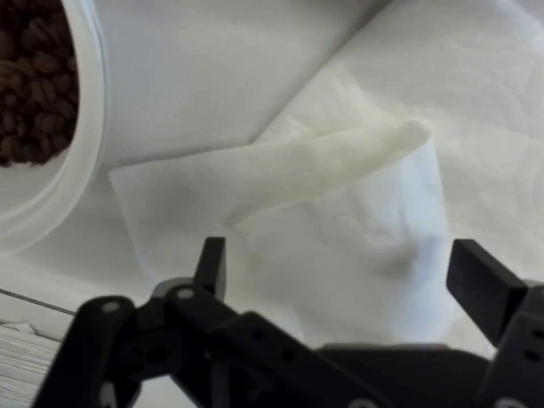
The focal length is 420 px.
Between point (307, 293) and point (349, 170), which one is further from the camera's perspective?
point (307, 293)

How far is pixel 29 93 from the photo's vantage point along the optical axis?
159 mm

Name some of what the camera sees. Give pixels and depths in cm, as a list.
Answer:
- paper towel (334, 164): 16.2 cm

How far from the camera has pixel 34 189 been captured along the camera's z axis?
0.538ft

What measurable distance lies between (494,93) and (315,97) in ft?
0.21

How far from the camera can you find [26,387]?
0.23 metres

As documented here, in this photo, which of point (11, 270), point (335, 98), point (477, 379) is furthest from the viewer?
point (11, 270)

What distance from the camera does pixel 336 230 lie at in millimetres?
160

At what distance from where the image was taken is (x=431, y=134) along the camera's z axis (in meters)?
0.16

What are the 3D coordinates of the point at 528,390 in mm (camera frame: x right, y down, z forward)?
(45, 33, 75)

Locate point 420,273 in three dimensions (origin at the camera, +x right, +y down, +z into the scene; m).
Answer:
(0.059, 0.028, 0.167)

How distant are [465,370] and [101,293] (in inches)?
7.80

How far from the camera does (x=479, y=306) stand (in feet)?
0.46

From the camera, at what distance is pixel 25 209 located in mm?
152

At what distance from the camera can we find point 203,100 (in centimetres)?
17.7

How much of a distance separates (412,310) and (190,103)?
0.417ft

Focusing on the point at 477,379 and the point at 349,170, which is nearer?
the point at 477,379

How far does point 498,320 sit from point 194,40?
5.80 inches
